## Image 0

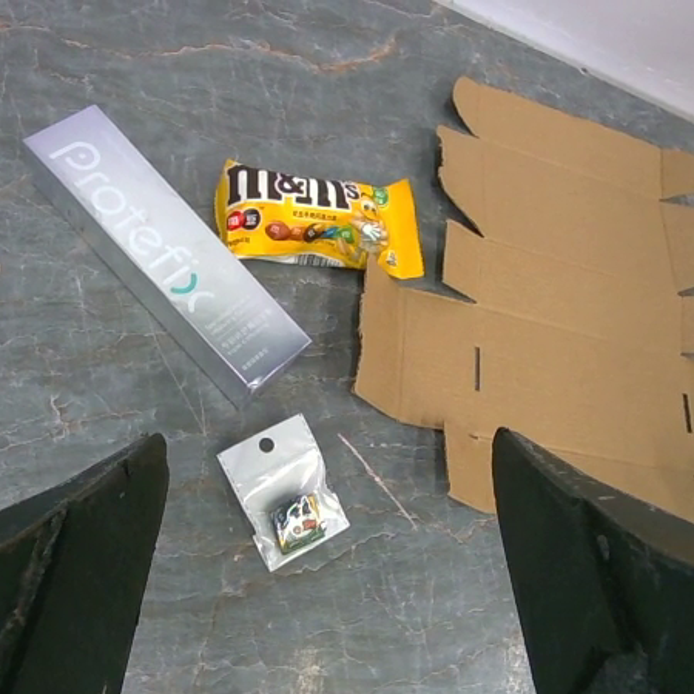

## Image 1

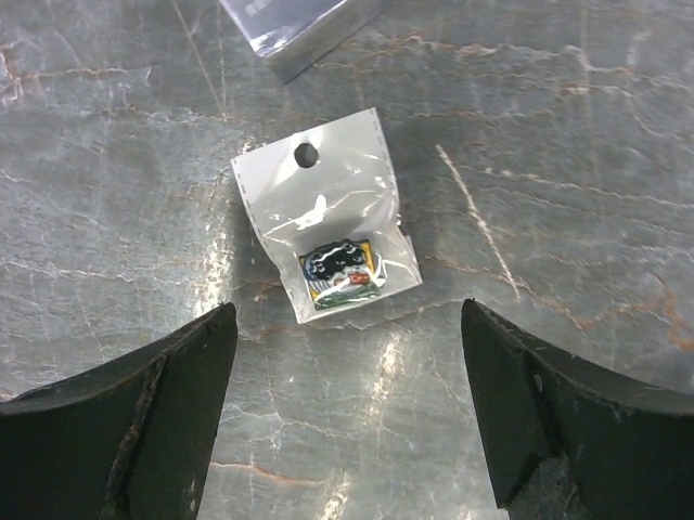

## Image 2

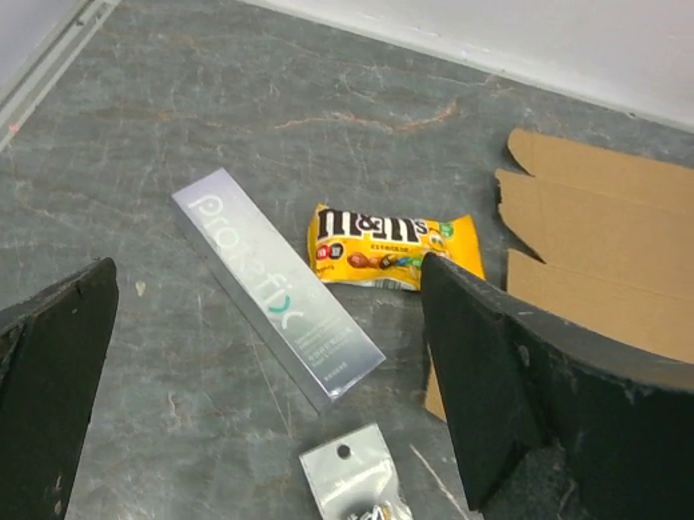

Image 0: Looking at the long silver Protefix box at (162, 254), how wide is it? Approx. 5.2 cm.
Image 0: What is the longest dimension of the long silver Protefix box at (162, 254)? Approx. 16.7 cm.
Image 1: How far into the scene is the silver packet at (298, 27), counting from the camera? Approx. 10.5 cm.
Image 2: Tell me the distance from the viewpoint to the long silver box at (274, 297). Approx. 32.2 cm.
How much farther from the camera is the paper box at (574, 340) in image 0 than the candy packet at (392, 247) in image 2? 6.7 cm.
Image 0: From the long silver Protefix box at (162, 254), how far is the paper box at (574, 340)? Approx. 28.4 cm.
